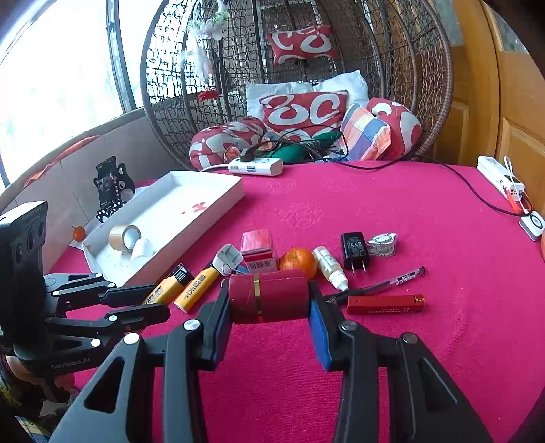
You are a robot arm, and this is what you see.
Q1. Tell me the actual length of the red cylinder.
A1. 4.1 centimetres

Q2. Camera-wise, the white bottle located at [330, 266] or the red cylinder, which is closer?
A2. The red cylinder

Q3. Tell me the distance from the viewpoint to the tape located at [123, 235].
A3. 29.9 centimetres

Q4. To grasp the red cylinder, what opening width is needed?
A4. 2.6 centimetres

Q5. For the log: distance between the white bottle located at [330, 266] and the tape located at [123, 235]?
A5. 32.9 centimetres

